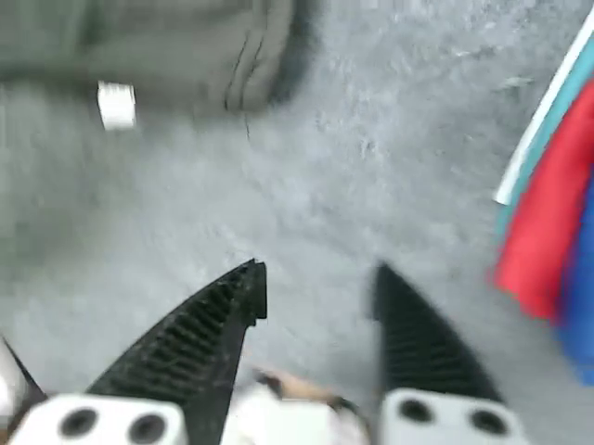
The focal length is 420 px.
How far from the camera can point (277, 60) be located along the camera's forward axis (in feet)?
0.662

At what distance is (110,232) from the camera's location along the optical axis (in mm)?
238

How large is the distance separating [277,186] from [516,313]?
0.495 feet

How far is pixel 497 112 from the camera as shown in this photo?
203 mm

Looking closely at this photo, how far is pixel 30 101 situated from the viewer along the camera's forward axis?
216 millimetres

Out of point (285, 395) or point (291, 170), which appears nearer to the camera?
point (291, 170)

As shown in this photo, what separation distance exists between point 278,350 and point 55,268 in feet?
0.459

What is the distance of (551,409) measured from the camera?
0.258 meters

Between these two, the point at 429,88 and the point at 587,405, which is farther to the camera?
the point at 587,405

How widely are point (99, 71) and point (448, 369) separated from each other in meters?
0.203

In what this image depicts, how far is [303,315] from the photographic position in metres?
0.246

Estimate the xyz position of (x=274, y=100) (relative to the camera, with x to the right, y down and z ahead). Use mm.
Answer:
(-9, -57, 208)

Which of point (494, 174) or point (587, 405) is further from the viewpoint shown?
point (587, 405)

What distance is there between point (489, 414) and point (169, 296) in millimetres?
204

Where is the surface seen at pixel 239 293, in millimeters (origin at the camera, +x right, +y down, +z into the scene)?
(-14, 21, 115)

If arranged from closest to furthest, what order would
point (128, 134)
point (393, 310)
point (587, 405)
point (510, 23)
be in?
point (393, 310)
point (510, 23)
point (128, 134)
point (587, 405)

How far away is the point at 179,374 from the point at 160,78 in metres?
0.163

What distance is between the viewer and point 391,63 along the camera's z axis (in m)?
0.199

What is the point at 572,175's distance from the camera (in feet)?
0.549

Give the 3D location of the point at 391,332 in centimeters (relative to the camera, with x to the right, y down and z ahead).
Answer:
(2.3, 2.7, 10.0)

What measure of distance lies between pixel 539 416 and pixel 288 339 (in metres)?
0.163

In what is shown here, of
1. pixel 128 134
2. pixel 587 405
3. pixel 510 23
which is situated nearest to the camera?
pixel 510 23

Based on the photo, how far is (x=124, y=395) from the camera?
7.9cm
